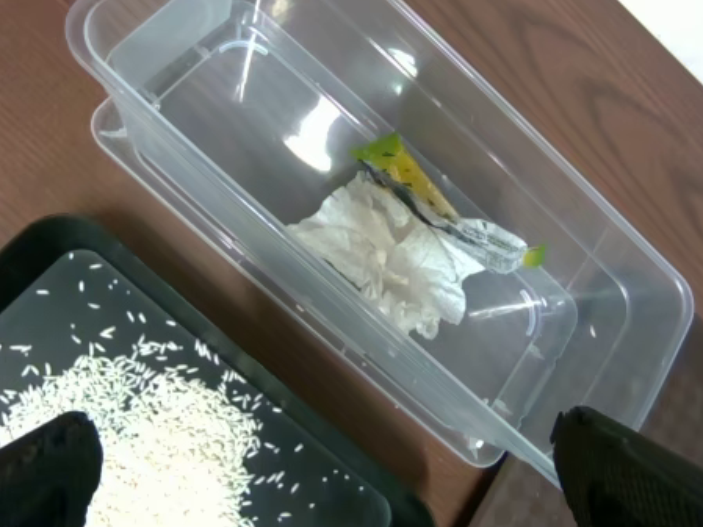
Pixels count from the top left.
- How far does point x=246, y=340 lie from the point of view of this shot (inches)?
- 11.9 in.
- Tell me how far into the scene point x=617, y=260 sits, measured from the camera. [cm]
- 29.5 cm.
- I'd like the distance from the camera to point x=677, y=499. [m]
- 0.067 m.
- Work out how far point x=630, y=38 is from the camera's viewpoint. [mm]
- 456 mm.
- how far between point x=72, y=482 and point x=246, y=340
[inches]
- 8.6 in.
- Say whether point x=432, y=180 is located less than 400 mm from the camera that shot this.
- Yes.
